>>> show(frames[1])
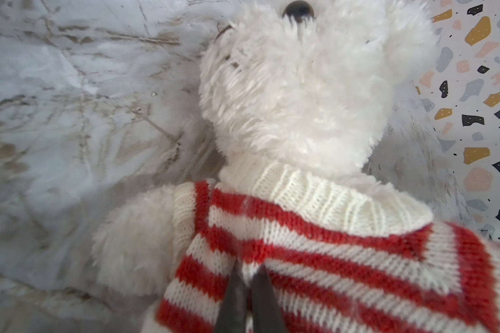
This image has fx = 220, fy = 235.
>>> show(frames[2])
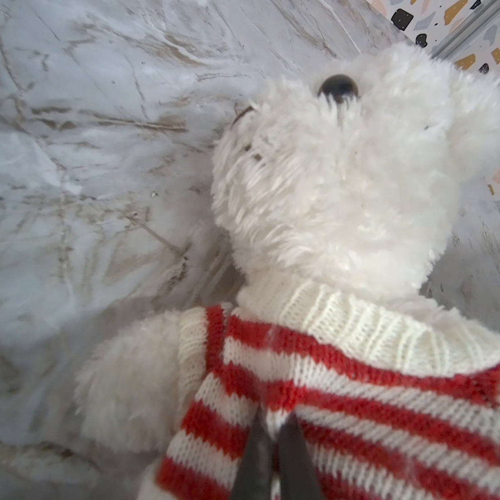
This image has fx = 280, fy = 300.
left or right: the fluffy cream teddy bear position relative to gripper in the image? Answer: Right.
